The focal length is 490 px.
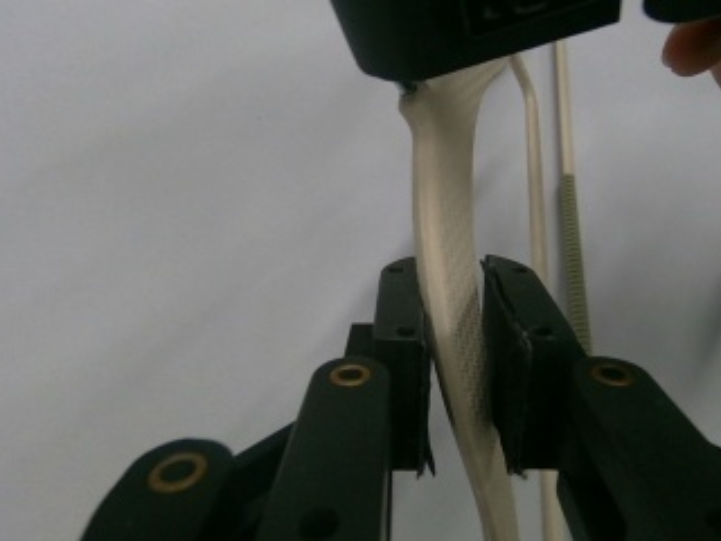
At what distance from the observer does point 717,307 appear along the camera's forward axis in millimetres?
188

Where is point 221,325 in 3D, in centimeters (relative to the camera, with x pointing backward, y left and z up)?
(-15.9, 4.3, -1.8)

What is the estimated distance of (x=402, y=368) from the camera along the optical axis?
78 millimetres

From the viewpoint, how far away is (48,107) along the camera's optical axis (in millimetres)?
189

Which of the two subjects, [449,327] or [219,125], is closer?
[449,327]

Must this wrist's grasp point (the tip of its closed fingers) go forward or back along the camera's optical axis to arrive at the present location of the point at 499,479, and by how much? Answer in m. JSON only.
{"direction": "back", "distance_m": 0.024}

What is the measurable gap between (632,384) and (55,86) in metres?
0.217

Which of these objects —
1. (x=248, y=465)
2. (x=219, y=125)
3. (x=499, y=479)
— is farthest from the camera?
(x=219, y=125)

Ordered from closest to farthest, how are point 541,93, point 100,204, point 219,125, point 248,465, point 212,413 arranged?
point 248,465, point 212,413, point 100,204, point 219,125, point 541,93

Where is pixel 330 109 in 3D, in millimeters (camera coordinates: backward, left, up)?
(-208, 12, 68)

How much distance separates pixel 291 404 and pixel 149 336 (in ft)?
0.158

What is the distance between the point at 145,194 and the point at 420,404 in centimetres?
13.9

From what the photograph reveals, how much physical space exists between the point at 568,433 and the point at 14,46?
0.236m

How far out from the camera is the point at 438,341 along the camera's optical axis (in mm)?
84

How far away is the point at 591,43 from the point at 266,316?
230mm

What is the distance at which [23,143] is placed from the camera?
181mm

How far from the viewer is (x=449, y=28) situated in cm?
6.7

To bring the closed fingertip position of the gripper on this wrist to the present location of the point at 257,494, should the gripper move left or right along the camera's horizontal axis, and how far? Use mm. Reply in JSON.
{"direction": "left", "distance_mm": 33}

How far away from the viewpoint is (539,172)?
207mm

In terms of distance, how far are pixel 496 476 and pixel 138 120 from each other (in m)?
0.178

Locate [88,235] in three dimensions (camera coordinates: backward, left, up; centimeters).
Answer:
(-16.8, 8.8, 1.1)

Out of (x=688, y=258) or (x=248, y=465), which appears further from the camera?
(x=688, y=258)

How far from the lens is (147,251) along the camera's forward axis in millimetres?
168

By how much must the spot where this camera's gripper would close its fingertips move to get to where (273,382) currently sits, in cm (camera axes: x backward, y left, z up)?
(-4.1, 4.6, -2.7)

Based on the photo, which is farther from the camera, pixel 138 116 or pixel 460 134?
pixel 138 116

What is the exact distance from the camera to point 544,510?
13.7cm

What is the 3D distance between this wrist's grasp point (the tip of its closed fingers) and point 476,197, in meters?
0.097
